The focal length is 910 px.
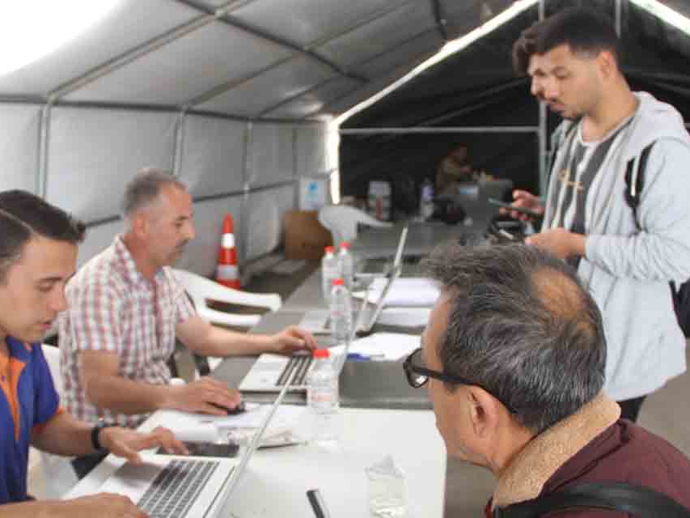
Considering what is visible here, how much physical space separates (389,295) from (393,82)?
8.14 meters

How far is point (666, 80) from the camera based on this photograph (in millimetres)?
10469

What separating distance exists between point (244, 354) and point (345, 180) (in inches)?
378

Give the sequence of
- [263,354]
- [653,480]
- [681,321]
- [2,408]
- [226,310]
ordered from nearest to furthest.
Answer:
[653,480] → [2,408] → [681,321] → [263,354] → [226,310]

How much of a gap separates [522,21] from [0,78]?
8.66 meters

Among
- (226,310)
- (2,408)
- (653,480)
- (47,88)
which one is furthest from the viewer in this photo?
(226,310)

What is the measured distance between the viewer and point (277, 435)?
6.83 ft

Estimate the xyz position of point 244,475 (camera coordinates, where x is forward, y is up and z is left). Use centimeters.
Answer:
(189, -45, 21)

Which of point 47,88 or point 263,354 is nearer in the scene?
point 263,354

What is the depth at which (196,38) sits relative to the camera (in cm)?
428

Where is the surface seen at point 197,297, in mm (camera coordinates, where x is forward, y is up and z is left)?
(4487, -192, 734)

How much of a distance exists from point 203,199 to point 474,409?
5875 millimetres

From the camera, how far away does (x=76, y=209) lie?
4.60m

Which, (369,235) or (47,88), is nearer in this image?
(47,88)

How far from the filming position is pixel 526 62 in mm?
2657

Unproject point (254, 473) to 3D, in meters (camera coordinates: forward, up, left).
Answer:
(1.91, -0.45, 0.19)

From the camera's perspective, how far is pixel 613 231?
235cm

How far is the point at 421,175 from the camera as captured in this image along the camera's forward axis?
12.4 metres

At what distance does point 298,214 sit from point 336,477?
7.36 meters

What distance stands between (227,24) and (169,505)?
10.1 ft

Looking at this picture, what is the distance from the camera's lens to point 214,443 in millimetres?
2038

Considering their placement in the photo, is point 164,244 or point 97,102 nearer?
point 164,244

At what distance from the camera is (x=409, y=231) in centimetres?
703
